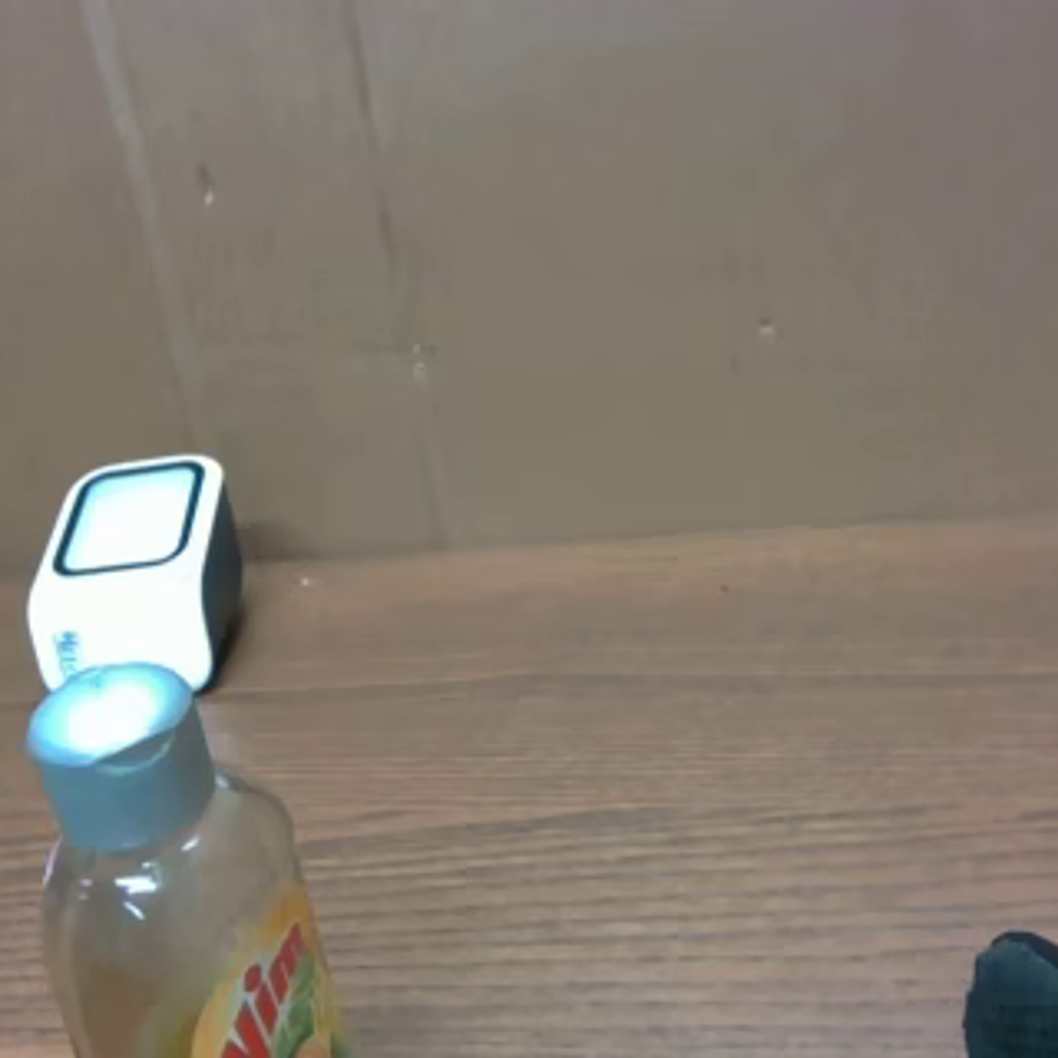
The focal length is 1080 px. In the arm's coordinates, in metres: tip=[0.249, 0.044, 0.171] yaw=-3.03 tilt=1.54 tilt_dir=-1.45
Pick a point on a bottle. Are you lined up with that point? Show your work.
Bottle: pixel (176, 910)
Spot straight below the gripper: below the image
Error right in the image ~ -0.064 m
Error up in the image ~ 0.086 m
Image right, in the arm's axes = (cos(yaw), sin(yaw)) = (cos(-3.03), sin(-3.03)) = (-0.994, -0.111)
Image up, in the arm's axes = (-sin(yaw), cos(yaw)) = (0.111, -0.994)
Move = error right * image right + error up * image up = -0.064 * (-0.994, -0.111) + 0.086 * (0.111, -0.994) = (0.073, -0.078) m
Goal = tip + move = (0.249, 0.044) + (0.073, -0.078) = (0.322, -0.034) m
Distance to move = sqrt(0.073**2 + (-0.078)**2) = 0.107 m
Lined up (within 0.02 m)? 0.107 >= 0.02, so no
